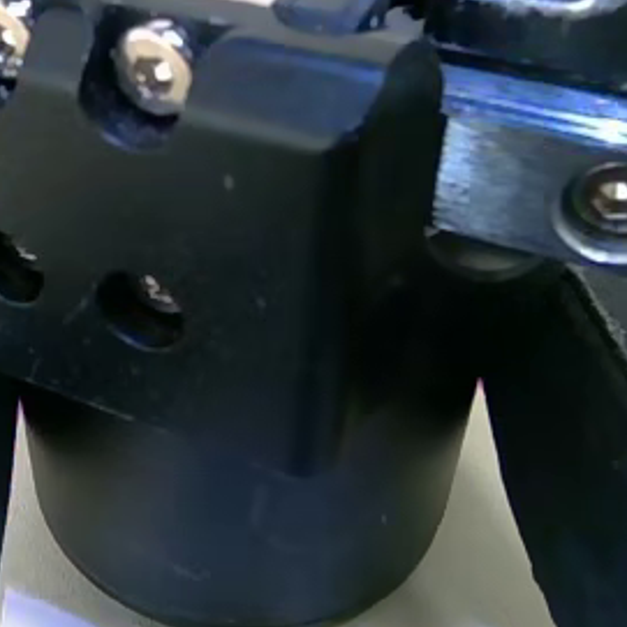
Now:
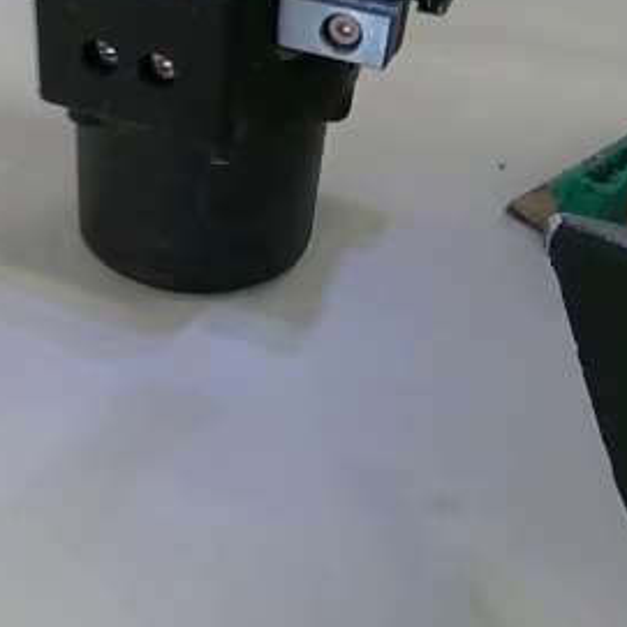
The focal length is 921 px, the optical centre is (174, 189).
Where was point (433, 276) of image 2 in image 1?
out of view
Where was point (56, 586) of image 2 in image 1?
out of view
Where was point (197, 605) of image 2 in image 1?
out of view
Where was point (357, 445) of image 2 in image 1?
out of view
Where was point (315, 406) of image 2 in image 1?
out of view
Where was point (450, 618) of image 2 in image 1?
out of view
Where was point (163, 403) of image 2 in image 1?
out of view
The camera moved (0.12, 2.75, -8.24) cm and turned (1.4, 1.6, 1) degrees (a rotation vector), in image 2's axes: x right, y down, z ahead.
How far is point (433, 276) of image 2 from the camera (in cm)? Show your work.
Match in image 1: out of view, so can't triangulate
Depth ~ 17.8 cm
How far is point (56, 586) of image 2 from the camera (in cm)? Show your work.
Match in image 1: out of view, so can't triangulate
Depth ~ 12.3 cm
